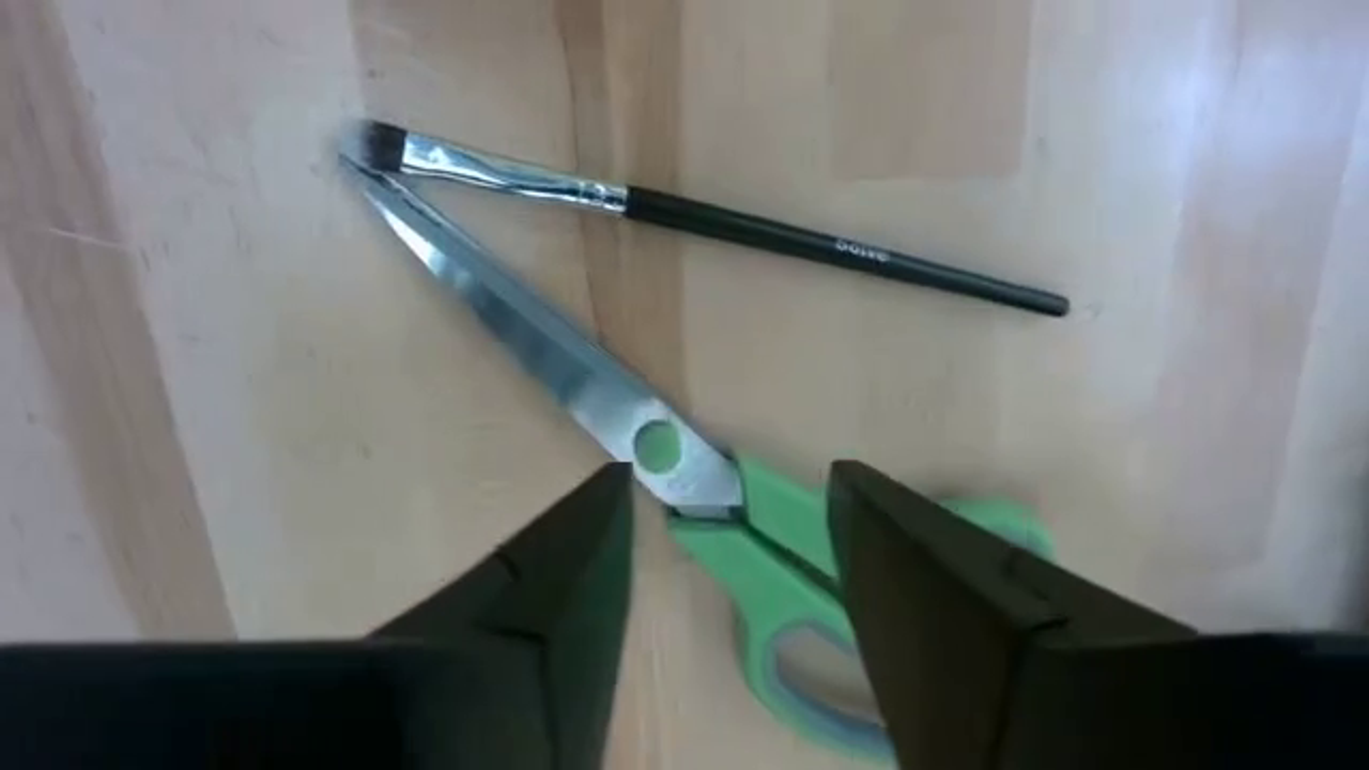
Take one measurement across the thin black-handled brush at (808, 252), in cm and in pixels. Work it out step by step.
Real size ~ 15.8 cm
Opposite edges: (348, 138), (1062, 315)
Size in the image = sqrt((1062 - 348)**2 + (315 - 138)**2) = 736 px
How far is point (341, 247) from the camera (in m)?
0.131
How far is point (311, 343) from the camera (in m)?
0.135
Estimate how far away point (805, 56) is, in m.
0.139
